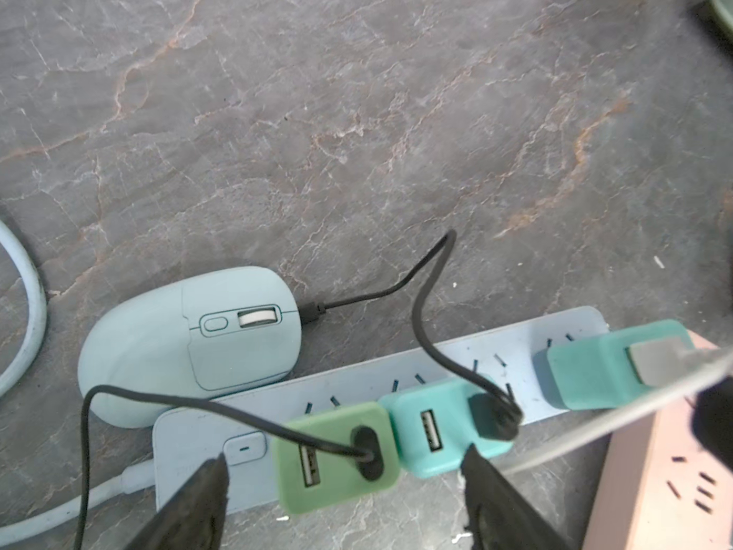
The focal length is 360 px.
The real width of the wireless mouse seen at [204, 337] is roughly 5.2 cm.
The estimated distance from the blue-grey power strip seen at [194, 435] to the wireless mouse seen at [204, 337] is 4.0 cm.
